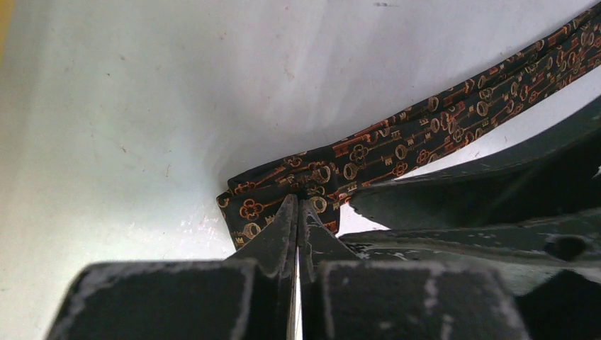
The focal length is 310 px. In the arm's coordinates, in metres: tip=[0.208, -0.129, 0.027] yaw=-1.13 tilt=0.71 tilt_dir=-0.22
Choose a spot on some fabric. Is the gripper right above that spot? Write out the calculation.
Fabric: at (449, 120)
Where the gripper would land: (278, 190)
Error right in the image ≈ 0.117 m
Error up in the image ≈ 0.032 m
Image right, in the arm's axes = (cos(yaw), sin(yaw)) = (cos(-1.13), sin(-1.13)) = (0.427, -0.904)
Image up, in the arm's axes = (-sin(yaw), cos(yaw)) = (0.904, 0.427)
Move = error right × image right + error up × image up = 0.117 × (0.427, -0.904) + 0.032 × (0.904, 0.427) = (0.079, -0.092) m
New position = tip + move = (0.208, -0.129) + (0.079, -0.092) = (0.287, -0.221) m
Distance to move = √(0.079² + (-0.092)²) = 0.121 m
Lined up (within 0.02 m)? 0.121 ≥ 0.02, so no
